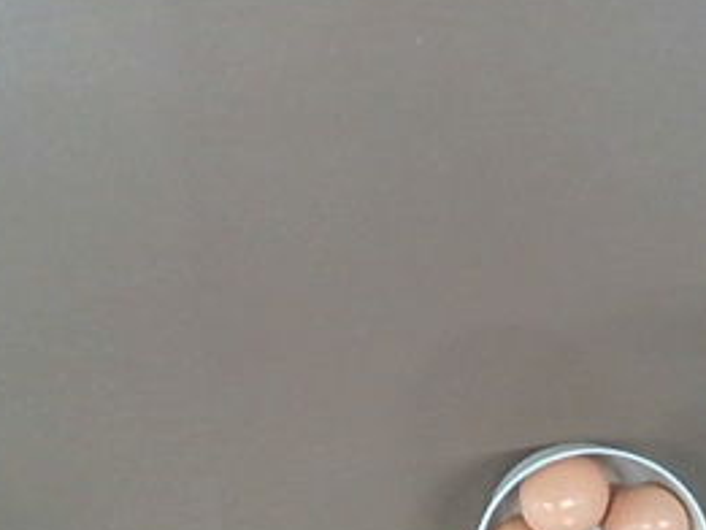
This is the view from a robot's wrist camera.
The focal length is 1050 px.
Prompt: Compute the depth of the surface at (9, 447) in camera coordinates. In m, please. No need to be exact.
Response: 0.57 metres

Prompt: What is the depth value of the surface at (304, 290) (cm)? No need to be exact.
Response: 55 centimetres

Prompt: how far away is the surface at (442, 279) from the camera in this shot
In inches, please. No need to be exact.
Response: 22 inches

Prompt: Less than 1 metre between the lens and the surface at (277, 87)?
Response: yes

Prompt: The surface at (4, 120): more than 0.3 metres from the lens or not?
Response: yes

